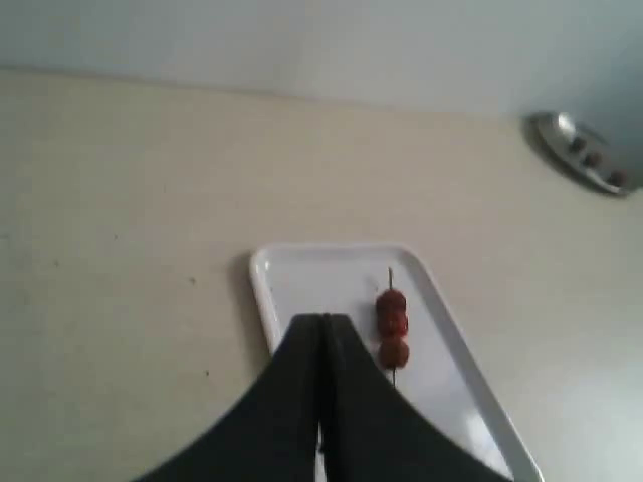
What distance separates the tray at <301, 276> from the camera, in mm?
Around 461 mm
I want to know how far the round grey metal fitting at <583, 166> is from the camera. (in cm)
Around 83.7 cm
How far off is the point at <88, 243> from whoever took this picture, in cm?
Around 41.0 cm
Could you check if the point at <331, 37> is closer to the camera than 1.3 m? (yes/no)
Yes
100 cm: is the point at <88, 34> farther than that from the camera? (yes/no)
No
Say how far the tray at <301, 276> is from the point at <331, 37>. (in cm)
Around 33.1 cm
